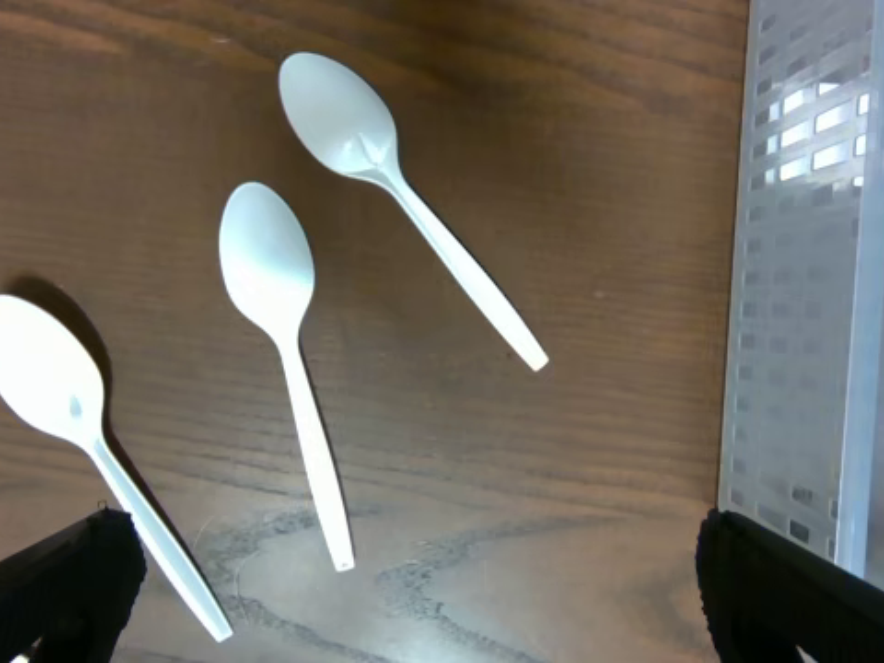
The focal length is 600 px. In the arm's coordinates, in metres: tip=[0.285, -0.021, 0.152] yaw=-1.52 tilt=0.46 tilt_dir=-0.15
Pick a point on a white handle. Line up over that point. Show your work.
White handle: pixel (310, 431)
Where the gripper would land: (371, 407)
Gap right in the image ≈ -0.027 m
Gap up in the image ≈ -0.010 m
Image right, in the arm's axes = (cos(yaw), sin(yaw)) = (cos(-1.52), sin(-1.52)) = (0.051, -0.999)
Image up, in the arm's axes = (-sin(yaw), cos(yaw)) = (0.999, 0.051)
Move = gap right * image right + gap up * image up = -0.027 * (0.051, -0.999) + (-0.010) * (0.999, 0.051) = (-0.011, 0.026) m
Goal = tip + move = (0.285, -0.021) + (-0.011, 0.026) = (0.274, 0.005) m
Length of the move = sqrt((-0.011)^2 + 0.026^2) = 0.028 m
Lined up before moving (within 0.02 m)? 0.028 >= 0.02, so no
